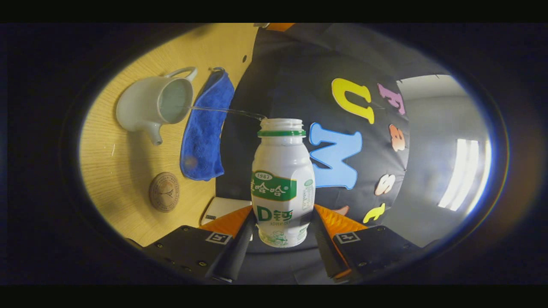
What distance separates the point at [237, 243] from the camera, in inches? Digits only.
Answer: 2.9
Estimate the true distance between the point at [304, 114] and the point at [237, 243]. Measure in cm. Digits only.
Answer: 55.5
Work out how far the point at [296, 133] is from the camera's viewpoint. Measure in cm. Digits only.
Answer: 9.8
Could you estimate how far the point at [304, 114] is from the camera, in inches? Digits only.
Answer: 20.0
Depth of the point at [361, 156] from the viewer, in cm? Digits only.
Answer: 55.5
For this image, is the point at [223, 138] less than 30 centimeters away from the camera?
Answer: No
